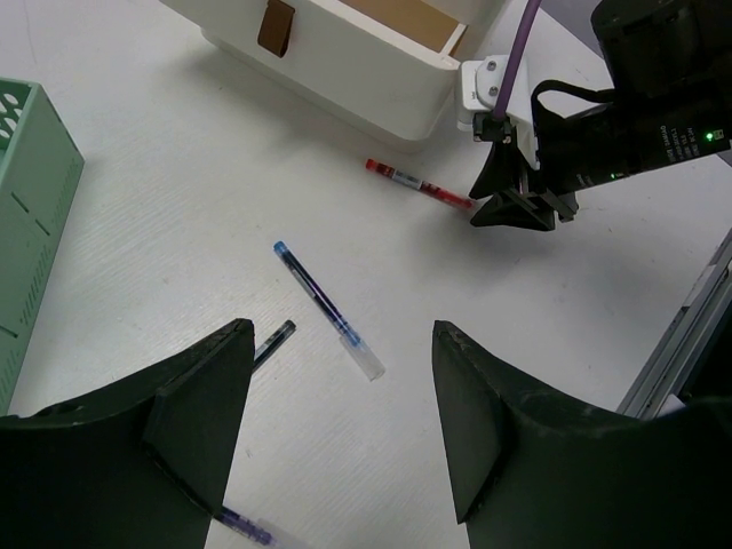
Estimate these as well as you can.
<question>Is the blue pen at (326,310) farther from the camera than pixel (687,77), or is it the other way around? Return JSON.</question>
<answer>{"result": "blue pen at (326,310)"}</answer>
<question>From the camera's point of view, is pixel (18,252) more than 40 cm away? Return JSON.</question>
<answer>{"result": false}</answer>
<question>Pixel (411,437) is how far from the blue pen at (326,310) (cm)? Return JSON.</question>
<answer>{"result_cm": 12.3}</answer>
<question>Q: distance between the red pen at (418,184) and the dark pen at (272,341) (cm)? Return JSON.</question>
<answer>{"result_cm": 21.1}</answer>
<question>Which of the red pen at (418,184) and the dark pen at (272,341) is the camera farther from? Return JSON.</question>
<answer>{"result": "red pen"}</answer>
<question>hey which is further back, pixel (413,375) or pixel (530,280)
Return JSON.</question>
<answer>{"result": "pixel (530,280)"}</answer>
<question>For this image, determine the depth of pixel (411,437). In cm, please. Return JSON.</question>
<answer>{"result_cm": 35.7}</answer>
